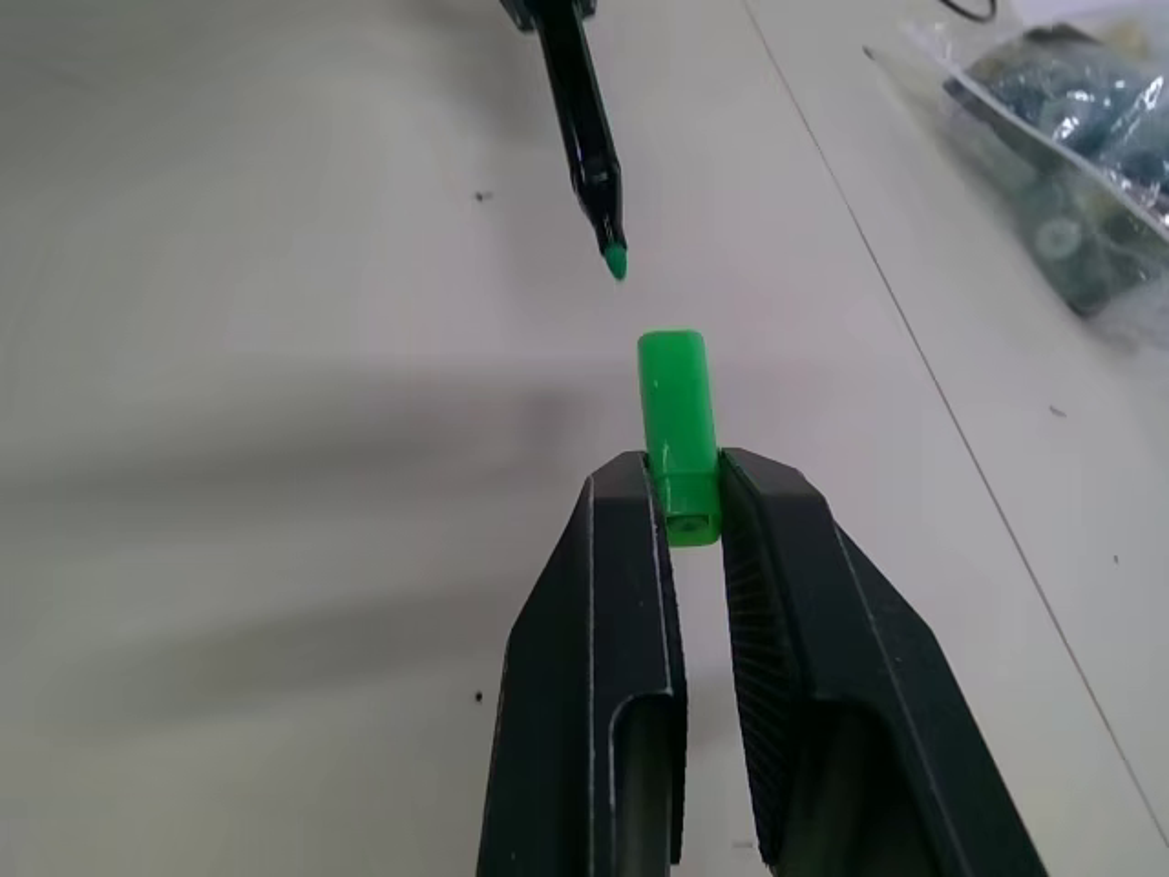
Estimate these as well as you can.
<question>Okay, and how long is the cap?</question>
<answer>3cm</answer>
<question>Work out whether the marker or the cap is the more distant one.</question>
<answer>The marker</answer>
